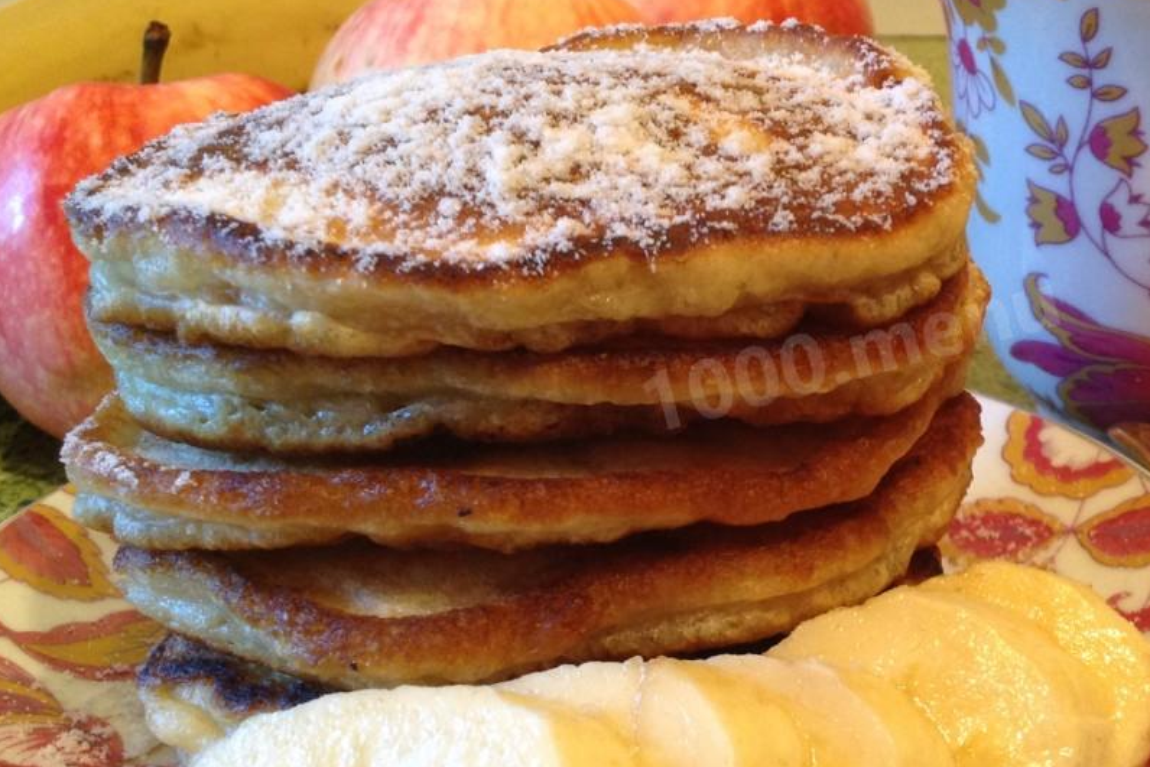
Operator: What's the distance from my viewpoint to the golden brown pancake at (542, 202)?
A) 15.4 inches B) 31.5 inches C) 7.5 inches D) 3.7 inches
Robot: C
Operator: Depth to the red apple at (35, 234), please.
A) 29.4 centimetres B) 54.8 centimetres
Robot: A
